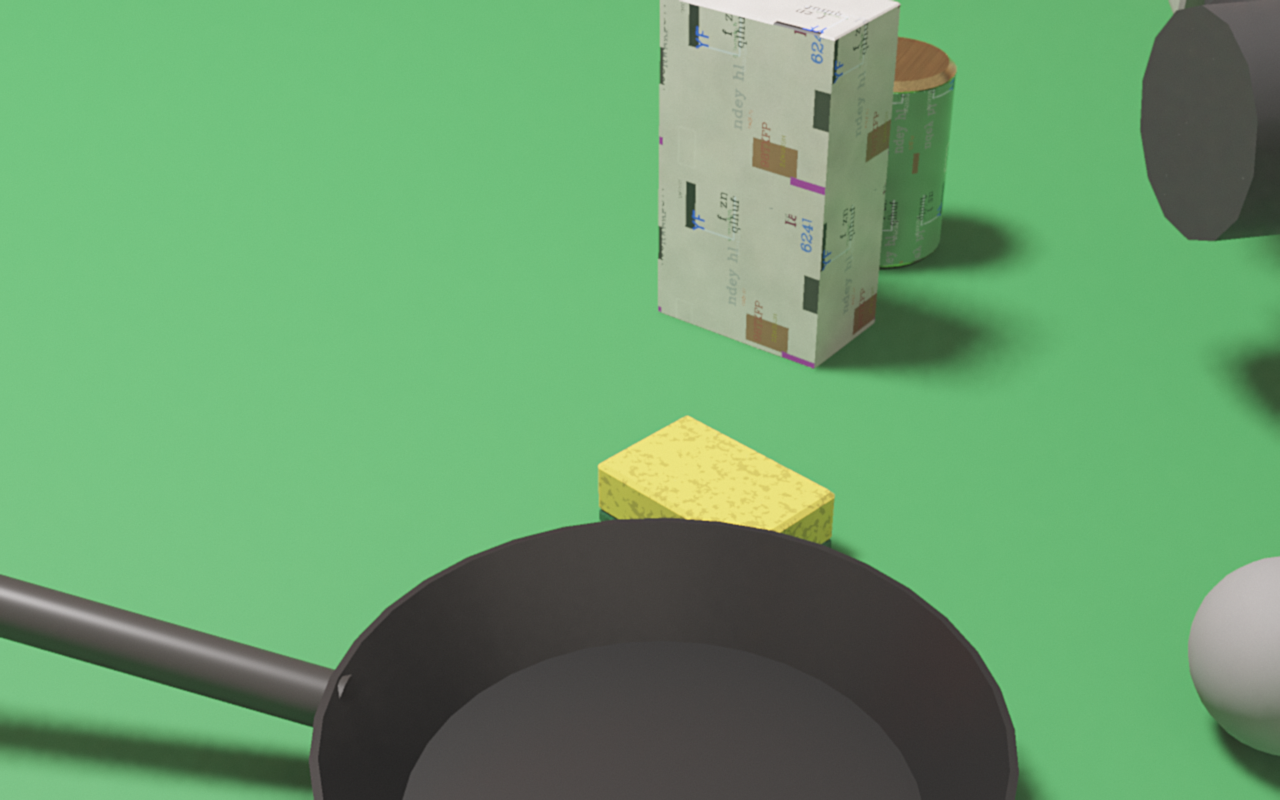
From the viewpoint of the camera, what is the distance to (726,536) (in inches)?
28.16

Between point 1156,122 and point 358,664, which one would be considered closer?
point 358,664

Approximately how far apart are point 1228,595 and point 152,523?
0.449 m

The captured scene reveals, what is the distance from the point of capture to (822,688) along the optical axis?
27.39 inches

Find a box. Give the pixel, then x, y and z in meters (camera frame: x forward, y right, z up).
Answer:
(774, 168), at (0.863, 0.064, 0.111)

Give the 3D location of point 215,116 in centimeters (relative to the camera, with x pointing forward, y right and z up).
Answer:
(117.0, -27.5, 18.3)

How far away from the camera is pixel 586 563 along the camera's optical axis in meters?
0.715

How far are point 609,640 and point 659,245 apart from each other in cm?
27.7

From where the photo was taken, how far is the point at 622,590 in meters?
0.718

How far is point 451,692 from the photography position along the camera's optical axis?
684 millimetres

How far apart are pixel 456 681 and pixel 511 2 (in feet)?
2.553

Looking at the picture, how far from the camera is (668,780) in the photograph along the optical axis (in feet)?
2.144

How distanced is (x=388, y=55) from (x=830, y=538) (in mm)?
619

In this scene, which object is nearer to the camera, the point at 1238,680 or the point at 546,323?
the point at 1238,680

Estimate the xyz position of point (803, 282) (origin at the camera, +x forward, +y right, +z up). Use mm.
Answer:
(883, 80, 57)

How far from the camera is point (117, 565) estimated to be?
0.767 meters

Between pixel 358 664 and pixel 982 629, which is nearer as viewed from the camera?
pixel 358 664

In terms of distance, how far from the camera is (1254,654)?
63.5cm
